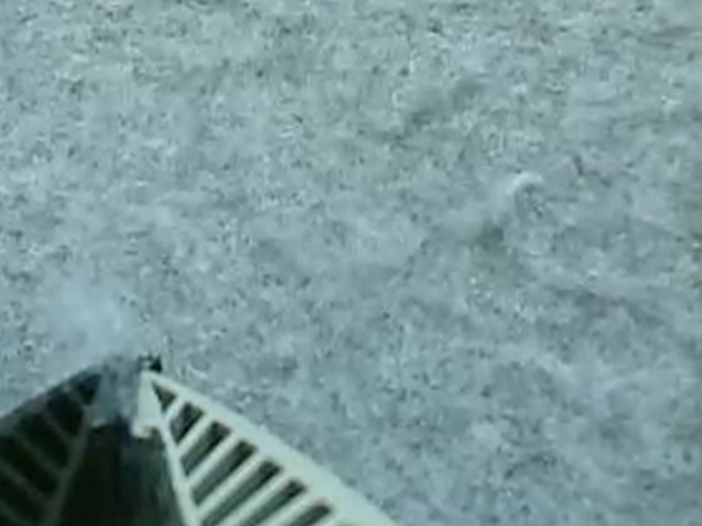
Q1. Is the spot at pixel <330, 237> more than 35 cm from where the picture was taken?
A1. No

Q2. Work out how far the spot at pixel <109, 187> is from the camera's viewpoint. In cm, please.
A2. 18 cm

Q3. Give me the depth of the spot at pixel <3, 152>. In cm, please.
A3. 18 cm

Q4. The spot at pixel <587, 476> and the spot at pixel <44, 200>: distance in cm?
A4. 9 cm

